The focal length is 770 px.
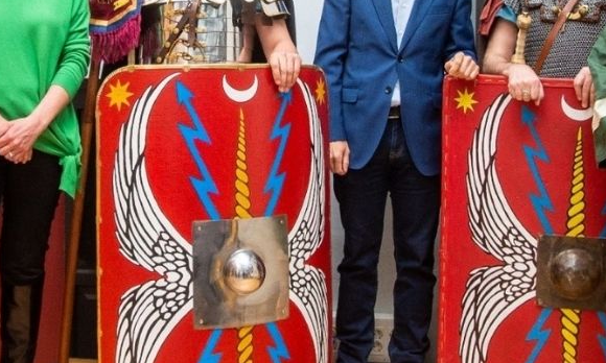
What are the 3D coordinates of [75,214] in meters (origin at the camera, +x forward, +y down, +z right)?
(2.17, 0.09, -0.65)

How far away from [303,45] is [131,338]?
4.57 feet

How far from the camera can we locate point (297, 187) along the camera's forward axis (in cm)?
189

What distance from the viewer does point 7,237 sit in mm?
1989

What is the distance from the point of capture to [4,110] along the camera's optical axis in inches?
72.7

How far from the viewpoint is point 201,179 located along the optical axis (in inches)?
70.0

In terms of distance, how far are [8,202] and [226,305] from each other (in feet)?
2.12

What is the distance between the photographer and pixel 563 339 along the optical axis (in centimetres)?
207

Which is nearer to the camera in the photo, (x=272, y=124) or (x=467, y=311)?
(x=272, y=124)

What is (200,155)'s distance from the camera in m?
1.77

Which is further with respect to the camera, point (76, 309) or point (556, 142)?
point (76, 309)

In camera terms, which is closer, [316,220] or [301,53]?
[316,220]

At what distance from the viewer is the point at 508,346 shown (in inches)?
83.1

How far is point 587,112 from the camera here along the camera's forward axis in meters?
2.01

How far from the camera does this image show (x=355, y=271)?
7.89ft

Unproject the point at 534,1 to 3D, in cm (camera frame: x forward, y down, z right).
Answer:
(216, -50, 64)

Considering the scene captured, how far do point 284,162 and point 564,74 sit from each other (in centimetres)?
83

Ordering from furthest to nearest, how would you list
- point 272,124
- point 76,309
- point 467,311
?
point 76,309 > point 467,311 > point 272,124

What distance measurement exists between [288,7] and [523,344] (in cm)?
113

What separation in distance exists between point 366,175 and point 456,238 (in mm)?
322

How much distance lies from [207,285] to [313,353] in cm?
35

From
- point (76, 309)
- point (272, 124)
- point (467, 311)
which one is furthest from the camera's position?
point (76, 309)

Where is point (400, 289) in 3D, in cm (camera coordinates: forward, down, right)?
(242, 33, 30)
